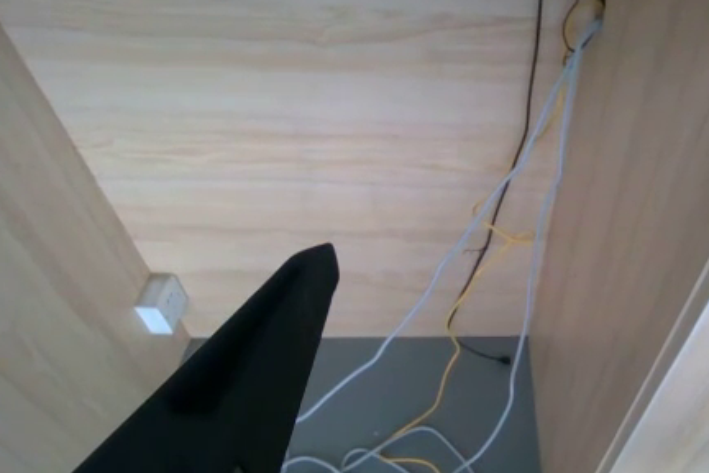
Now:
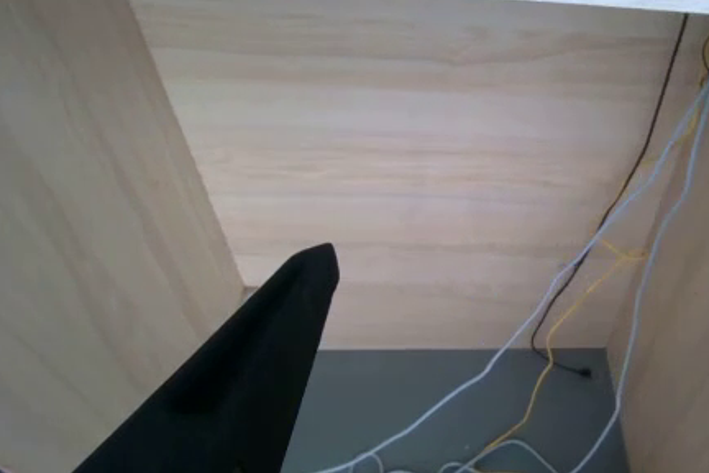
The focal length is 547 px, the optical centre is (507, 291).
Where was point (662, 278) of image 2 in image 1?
[556, 263]
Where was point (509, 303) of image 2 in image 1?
[421, 289]
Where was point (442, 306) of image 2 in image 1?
[354, 292]
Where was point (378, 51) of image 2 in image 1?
[239, 32]
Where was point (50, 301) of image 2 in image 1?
out of view
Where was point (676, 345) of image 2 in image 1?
[564, 330]
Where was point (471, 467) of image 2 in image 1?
[377, 453]
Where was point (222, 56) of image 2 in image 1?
[82, 36]
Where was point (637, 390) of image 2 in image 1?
[543, 377]
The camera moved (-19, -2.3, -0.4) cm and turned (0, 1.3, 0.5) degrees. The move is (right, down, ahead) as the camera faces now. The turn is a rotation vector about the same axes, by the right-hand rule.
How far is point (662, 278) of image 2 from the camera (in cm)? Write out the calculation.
Same point in image 1: (556, 263)
Lens distortion: small
Without the rotation = (556, 263) rotated by (0, -1.3, -0.5) degrees = (543, 263)
Parallax in x = 543 - 662 = -119 px
Pixels from centre = 543 - 507 = 36 px
Depth = (focal length * move right - pixels from centre * move ahead) / parallax = (547 * (-19) - 36 * (-0.4)) / (-119) = (-10393 - (-14.4)) / (-119) = -10378.6 / (-119) = 87.2 cm
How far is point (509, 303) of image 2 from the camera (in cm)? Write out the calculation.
Same point in image 1: (421, 289)
Lens distortion: small
Without the rotation = (421, 289) rotated by (0, -1.3, -0.5) degrees = (408, 290)
Parallax in x = 408 - 509 = -101 px
Pixels from centre = 408 - 507 = -99 px
Depth = (focal length * move right - pixels from centre * move ahead) / parallax = (547 * (-19) - (-99) * (-0.4)) / (-101) = (-10393 - 39.6) / (-101) = -10432.6 / (-101) = 103.3 cm
